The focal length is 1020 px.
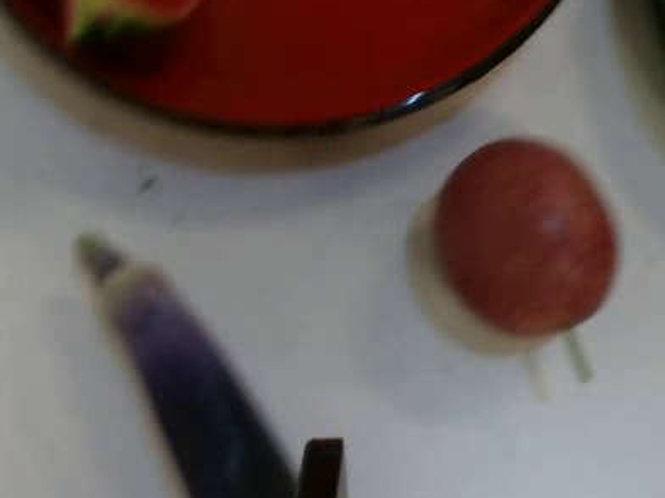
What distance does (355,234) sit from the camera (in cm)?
37.6

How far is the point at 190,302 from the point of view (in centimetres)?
36.9

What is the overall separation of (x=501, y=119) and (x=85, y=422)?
18.8cm

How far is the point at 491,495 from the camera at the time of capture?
1.133ft

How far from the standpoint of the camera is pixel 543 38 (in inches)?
15.77

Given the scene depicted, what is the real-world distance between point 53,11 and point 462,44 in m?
0.145

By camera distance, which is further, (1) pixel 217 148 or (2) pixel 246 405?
(1) pixel 217 148

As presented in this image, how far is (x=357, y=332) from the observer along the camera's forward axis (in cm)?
36.5

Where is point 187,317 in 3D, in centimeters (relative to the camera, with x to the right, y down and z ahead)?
(-4.9, 2.3, 34.9)

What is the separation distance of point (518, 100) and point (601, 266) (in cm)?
9.2

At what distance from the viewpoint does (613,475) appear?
347 millimetres

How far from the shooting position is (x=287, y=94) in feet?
1.255

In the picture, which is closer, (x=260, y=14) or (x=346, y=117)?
(x=346, y=117)

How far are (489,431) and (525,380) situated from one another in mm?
23

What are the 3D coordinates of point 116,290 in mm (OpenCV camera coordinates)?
(-72, 14, 348)

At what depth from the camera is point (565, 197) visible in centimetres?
32.5

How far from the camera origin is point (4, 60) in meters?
0.399

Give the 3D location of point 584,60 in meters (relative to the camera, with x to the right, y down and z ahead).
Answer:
(0.098, -0.073, 0.398)

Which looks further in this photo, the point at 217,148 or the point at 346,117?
the point at 217,148

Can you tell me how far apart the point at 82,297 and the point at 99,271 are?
0.012 meters

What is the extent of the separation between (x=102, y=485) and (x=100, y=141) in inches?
4.98
